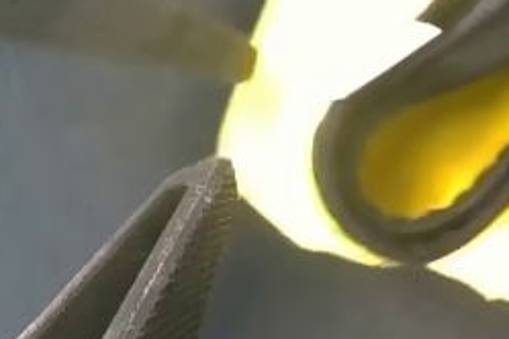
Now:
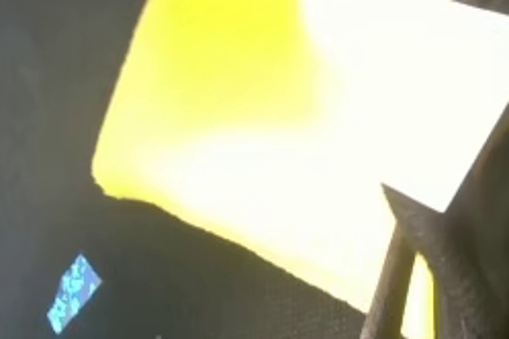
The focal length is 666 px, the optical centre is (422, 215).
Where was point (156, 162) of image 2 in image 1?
[260, 165]
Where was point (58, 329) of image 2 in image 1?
hidden
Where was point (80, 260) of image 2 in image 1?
hidden
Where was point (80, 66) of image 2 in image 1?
[169, 80]
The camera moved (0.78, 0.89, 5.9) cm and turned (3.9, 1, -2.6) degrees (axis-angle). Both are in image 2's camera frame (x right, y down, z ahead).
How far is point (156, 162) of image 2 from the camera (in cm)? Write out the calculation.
In image 1: (260, 165)
Lens distortion: small
Corrected for the turn = (260, 165) rotated by (-3.9, -1, 2.6) degrees = (250, 203)
Disparity in x = 250 - 156 = 94 px
Pixels from centre = 250 - 422 = -172 px
Depth = (focal length * move right - pixels from centre * move ahead) / disparity = (666 * 0.78 - (-172) * 5.9) / 94 = (519.48 - (-1014.8)) / 94 = 1534.28 / 94 = 16.3 cm
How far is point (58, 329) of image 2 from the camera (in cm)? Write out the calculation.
In image 1: hidden, so can't triangulate
Depth by eye ~ 21.4 cm
